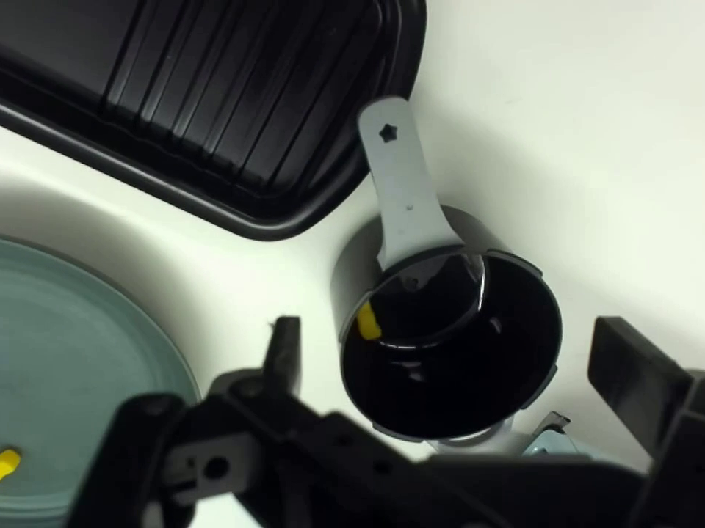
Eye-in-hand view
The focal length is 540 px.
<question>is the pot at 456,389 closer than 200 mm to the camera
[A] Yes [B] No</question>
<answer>B</answer>
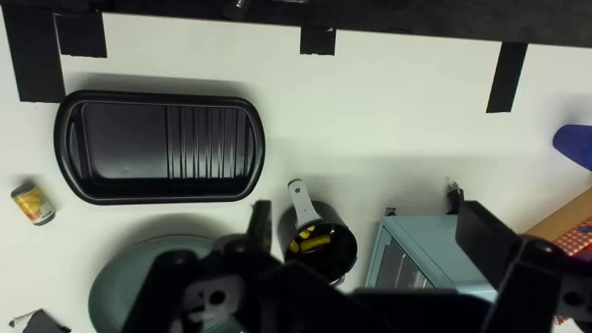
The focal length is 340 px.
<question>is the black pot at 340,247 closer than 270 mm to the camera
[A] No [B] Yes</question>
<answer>A</answer>
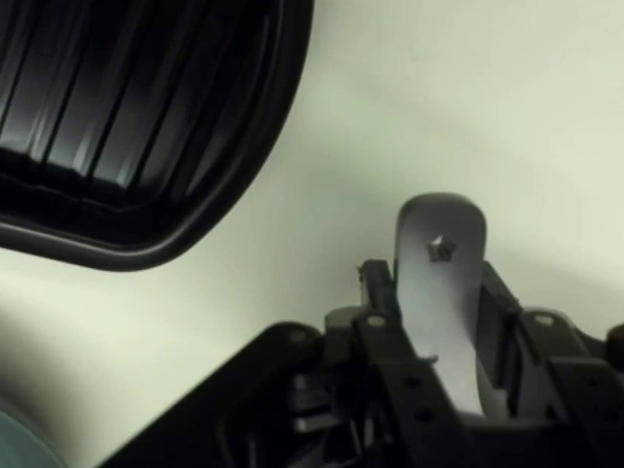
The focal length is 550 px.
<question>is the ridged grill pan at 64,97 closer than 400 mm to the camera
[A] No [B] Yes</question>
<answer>B</answer>
